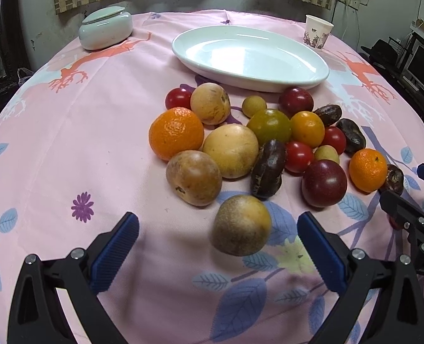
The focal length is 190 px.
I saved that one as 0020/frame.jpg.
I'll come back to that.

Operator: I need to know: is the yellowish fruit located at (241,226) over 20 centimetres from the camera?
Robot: No
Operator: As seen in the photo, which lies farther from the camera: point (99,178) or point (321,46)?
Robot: Point (321,46) sits farther back.
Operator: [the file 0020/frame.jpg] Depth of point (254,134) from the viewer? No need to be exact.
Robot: Approximately 16 centimetres.
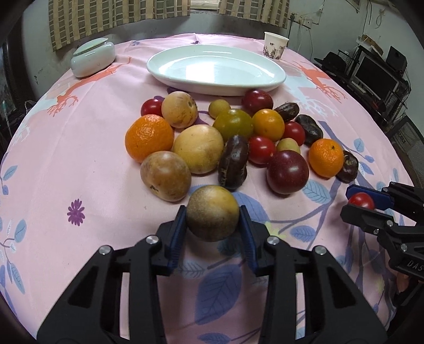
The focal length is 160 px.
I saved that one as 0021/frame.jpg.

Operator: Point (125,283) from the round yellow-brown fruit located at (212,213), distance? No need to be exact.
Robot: Looks like 9 centimetres.
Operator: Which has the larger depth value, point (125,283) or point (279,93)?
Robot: point (279,93)
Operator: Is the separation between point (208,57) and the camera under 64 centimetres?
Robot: Yes
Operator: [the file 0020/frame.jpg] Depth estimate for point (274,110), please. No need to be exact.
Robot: About 16 centimetres.
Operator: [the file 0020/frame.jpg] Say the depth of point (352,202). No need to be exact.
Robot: I'd say 15 centimetres.
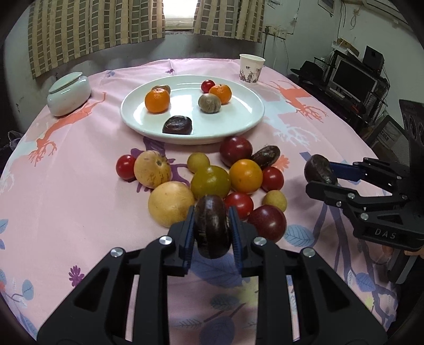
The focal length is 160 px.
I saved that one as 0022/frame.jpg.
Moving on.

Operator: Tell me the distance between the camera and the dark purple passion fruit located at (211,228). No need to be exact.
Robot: About 10 centimetres from the camera.
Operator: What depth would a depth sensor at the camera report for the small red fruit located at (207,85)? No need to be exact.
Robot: 32 centimetres.
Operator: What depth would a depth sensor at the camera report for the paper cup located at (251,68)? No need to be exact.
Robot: That's 37 centimetres.
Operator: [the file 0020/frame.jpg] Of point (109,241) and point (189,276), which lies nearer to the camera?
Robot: Point (109,241), by the look of it.
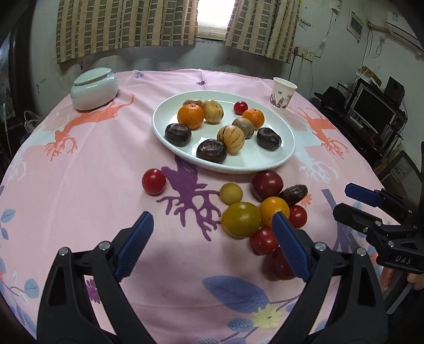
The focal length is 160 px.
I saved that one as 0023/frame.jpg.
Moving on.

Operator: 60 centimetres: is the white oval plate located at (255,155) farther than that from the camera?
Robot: No
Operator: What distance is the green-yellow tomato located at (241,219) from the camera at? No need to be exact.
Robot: It's about 15 centimetres away.
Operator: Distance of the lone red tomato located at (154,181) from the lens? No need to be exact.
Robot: I'd say 18 centimetres.
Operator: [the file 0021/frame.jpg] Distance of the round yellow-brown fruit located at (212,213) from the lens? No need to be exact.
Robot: It's about 10 centimetres away.
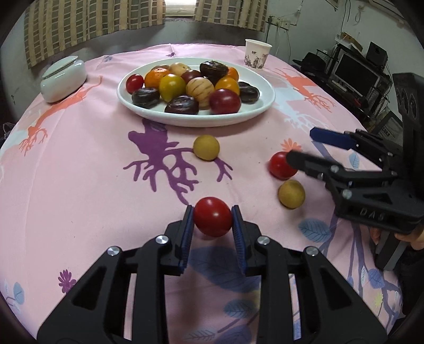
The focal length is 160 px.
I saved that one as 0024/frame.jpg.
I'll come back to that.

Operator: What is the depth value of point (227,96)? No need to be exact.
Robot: I'd say 18 centimetres.
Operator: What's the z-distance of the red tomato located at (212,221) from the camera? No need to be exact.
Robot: Maybe 10 centimetres.
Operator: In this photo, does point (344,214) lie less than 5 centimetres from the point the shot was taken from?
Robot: No
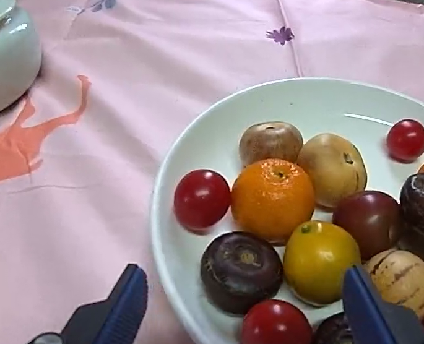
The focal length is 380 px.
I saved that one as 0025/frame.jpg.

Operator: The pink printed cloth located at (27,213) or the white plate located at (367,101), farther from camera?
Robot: The white plate, it's more distant.
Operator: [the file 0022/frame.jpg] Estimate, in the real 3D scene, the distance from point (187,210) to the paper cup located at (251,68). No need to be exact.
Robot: Estimated: 40 centimetres.
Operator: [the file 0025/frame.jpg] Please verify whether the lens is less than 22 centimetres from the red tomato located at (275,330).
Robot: Yes
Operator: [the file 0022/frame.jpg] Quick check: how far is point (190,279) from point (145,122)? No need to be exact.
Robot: The distance is about 23 centimetres.
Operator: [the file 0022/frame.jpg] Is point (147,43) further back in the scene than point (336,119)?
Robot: Yes
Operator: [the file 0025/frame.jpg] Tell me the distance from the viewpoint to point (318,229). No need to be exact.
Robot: Looks like 17 centimetres.
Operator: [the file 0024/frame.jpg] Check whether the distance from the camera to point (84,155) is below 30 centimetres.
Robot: Yes
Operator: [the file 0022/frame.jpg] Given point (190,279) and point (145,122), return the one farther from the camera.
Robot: Point (145,122) is the more distant one.
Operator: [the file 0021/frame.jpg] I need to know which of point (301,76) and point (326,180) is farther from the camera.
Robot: Point (301,76), it's more distant.
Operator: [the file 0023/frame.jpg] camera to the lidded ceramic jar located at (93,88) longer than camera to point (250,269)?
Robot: Yes
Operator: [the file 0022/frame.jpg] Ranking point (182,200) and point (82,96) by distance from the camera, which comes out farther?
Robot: Point (82,96) is further.
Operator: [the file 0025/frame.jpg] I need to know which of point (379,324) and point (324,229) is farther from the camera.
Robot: Point (324,229) is more distant.
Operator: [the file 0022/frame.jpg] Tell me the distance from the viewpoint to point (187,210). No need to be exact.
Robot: 14 centimetres or so.
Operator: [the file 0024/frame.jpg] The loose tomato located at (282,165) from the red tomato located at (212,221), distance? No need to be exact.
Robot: Estimated: 9 centimetres.
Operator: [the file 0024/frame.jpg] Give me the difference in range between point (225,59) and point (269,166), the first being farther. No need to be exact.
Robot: That's about 23 centimetres.
